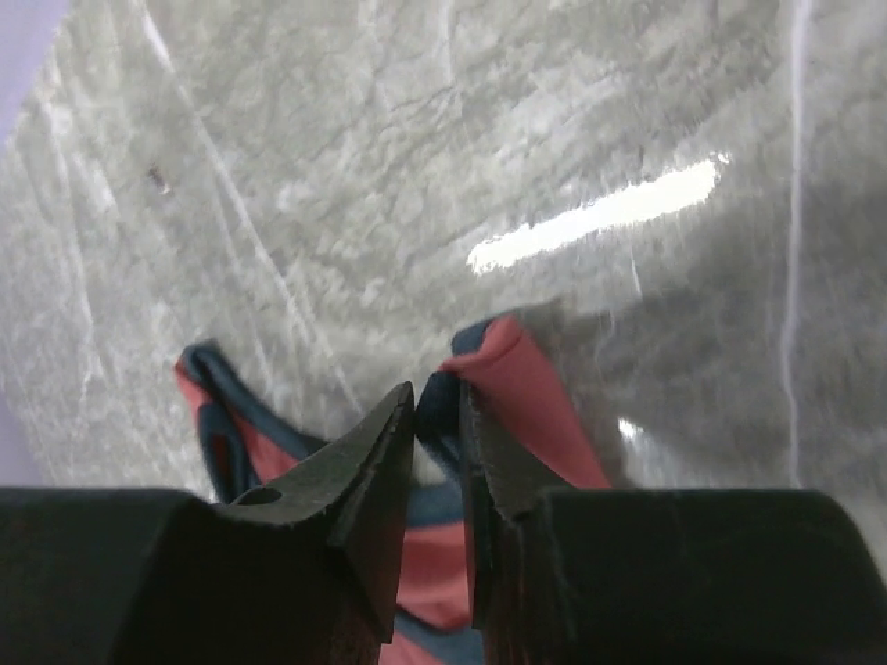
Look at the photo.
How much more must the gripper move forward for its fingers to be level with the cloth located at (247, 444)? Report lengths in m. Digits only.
0.041
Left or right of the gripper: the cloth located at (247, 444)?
left
